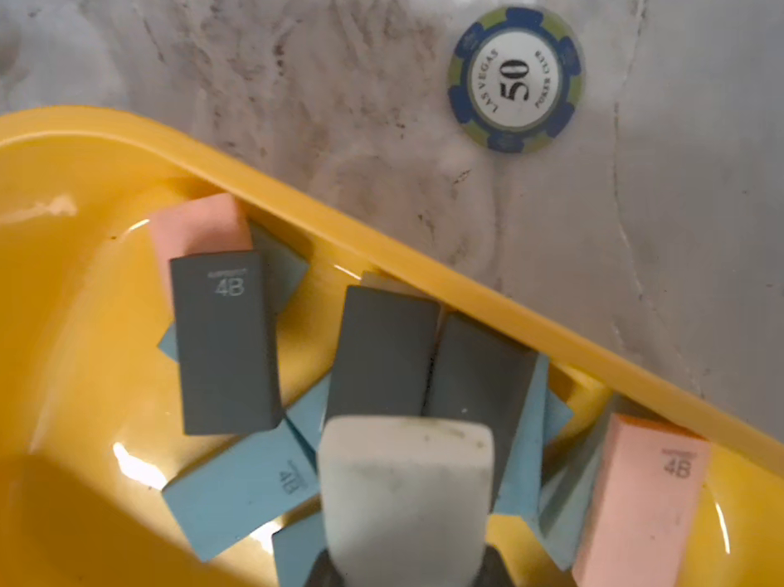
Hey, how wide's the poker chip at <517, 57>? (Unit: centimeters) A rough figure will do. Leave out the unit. 4
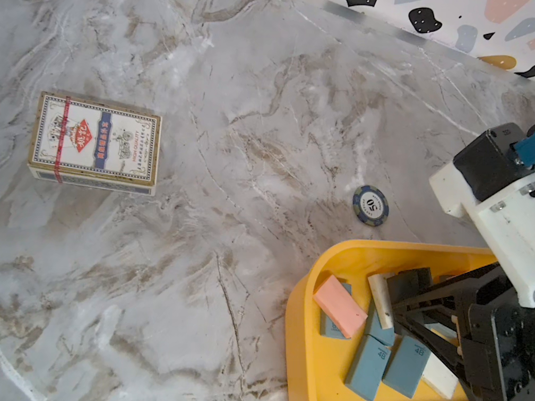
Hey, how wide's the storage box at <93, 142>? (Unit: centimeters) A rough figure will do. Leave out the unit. 6
